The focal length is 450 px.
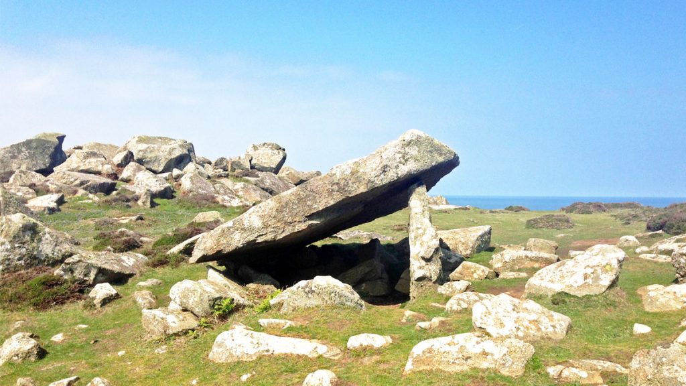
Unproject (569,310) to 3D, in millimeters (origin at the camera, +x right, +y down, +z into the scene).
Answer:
(7446, 3872, 14906)

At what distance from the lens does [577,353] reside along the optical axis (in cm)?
1102

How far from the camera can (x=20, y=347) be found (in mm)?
14062

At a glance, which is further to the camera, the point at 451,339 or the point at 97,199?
the point at 97,199

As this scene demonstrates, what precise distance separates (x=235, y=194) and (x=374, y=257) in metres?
33.8

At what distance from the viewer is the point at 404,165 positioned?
1912 cm

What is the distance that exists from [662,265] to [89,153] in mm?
66294

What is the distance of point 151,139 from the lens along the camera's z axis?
6419 cm

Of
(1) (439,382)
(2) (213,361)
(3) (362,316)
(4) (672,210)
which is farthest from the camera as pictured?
(4) (672,210)

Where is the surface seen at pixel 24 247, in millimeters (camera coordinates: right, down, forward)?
(-14999, 2571, 21312)

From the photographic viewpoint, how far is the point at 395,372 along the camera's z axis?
1070cm

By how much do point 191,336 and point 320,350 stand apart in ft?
16.0

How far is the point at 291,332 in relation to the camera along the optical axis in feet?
45.0

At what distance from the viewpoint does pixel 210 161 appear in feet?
243

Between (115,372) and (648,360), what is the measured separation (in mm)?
13214

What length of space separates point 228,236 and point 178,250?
703 centimetres

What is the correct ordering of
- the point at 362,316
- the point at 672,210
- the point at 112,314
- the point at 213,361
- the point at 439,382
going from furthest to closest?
the point at 672,210 → the point at 112,314 → the point at 362,316 → the point at 213,361 → the point at 439,382

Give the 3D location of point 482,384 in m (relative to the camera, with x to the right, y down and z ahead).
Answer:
(2.93, 4.02, 9.51)

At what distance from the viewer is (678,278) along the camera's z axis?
17.2 meters

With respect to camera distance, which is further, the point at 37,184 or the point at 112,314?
the point at 37,184

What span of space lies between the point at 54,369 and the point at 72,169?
49.7 meters

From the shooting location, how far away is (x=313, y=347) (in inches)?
489

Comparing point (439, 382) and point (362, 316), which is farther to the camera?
point (362, 316)
